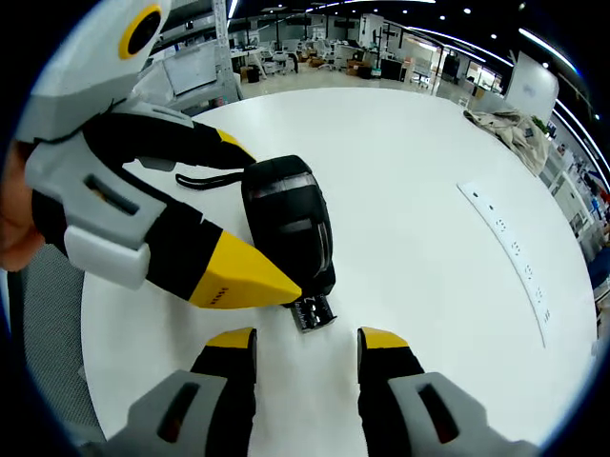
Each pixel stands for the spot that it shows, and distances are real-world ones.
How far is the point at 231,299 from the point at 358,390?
0.119 meters

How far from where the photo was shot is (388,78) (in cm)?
326.3

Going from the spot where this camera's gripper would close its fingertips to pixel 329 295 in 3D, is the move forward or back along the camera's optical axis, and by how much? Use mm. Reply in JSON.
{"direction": "forward", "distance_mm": 30}

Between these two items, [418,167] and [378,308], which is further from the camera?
[418,167]

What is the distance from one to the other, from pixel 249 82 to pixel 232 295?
170.82 inches

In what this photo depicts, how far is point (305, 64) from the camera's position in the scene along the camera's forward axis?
145.38 inches

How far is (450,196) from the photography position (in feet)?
0.720

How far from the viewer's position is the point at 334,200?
0.694 ft

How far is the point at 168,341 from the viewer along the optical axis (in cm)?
12.8

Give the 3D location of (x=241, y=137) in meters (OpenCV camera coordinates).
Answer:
(-0.111, -0.163, 0.296)

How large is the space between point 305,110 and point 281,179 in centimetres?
33.0

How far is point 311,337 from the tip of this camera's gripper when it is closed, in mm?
19

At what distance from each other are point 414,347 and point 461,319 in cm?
5.9

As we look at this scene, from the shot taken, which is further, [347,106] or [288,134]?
[347,106]

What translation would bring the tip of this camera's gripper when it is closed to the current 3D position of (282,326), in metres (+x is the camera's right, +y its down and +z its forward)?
(-0.024, 0.008, 0.017)

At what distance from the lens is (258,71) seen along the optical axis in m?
2.928

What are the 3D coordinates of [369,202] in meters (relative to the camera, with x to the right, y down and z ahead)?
(0.066, -0.036, 0.210)

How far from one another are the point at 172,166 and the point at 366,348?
16.7 centimetres

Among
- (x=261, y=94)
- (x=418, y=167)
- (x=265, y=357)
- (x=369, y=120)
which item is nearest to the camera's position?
(x=265, y=357)

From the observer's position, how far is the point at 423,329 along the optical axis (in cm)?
13.5

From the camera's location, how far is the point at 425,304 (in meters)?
0.147

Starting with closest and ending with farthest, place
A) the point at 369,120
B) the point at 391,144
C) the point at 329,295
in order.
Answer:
the point at 329,295 < the point at 391,144 < the point at 369,120

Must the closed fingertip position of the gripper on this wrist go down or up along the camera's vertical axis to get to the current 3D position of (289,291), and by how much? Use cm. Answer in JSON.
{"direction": "up", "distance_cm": 3.7}

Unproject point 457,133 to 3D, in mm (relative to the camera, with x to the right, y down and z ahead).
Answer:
(369, -251, 349)

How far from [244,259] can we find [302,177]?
0.185 feet

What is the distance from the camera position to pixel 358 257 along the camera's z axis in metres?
0.174

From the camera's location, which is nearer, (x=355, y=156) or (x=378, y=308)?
(x=378, y=308)
